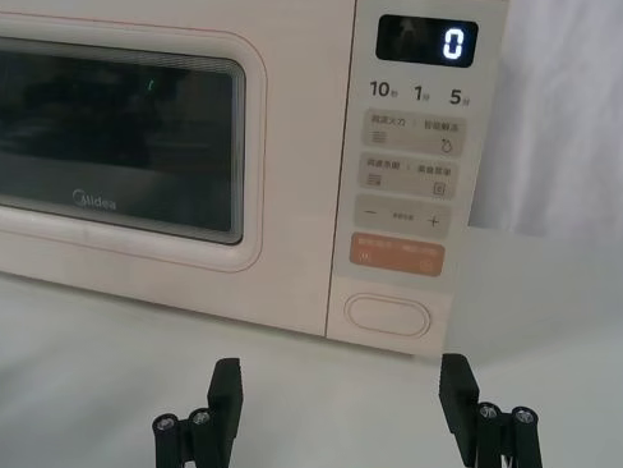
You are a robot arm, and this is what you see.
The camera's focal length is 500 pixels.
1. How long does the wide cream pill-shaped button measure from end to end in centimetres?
6
